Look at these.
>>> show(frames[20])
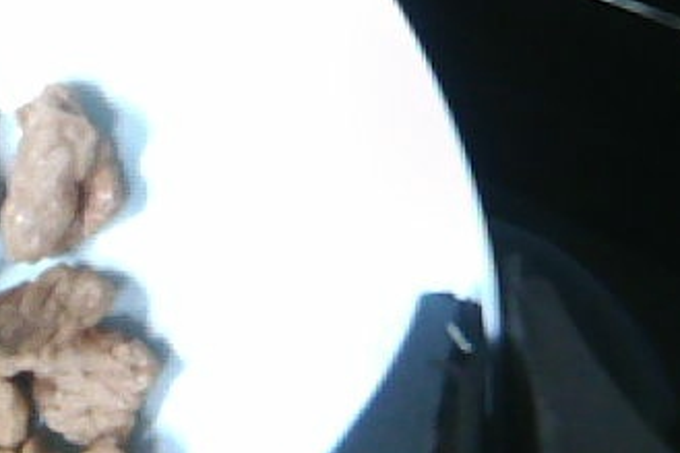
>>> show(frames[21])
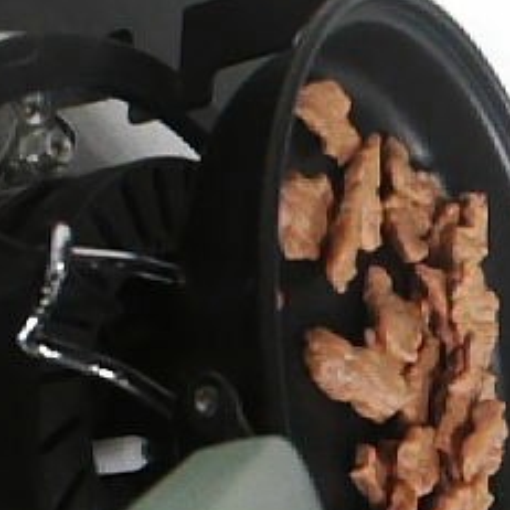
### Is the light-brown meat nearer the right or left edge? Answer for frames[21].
right

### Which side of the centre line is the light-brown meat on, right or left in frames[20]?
left

